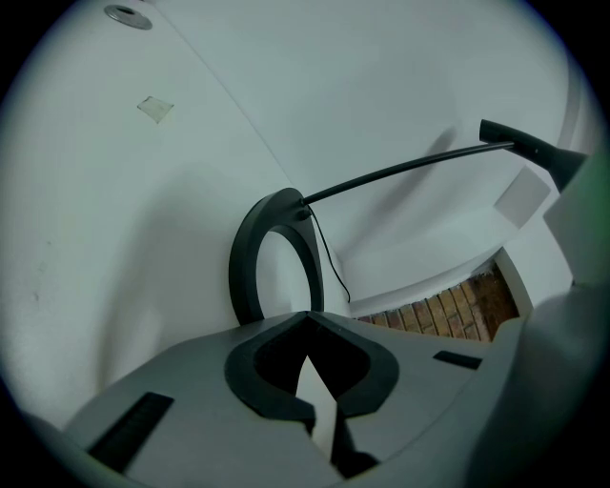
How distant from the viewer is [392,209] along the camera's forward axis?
12.58 inches

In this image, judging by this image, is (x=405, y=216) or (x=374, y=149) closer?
(x=374, y=149)

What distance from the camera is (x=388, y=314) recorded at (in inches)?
18.77

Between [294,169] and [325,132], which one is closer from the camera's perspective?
[325,132]

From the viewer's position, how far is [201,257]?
6.7 cm

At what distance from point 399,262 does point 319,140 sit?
40.1 cm

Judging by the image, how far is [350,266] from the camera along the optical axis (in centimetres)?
46.0

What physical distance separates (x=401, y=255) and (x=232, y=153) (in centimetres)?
48.9

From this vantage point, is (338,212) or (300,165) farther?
(338,212)

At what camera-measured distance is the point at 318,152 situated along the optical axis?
0.729 feet

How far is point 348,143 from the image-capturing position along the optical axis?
0.689 ft

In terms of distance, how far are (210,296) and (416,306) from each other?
65.0cm

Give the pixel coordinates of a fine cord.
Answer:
(329, 257)

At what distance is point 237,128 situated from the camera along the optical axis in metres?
0.14

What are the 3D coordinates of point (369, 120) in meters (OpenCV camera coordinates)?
(0.107, -0.197, 0.178)

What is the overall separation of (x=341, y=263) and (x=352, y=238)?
11.4 centimetres

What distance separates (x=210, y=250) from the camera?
74mm

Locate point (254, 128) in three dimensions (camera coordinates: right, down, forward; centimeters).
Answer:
(-7.4, -17.7, 18.1)
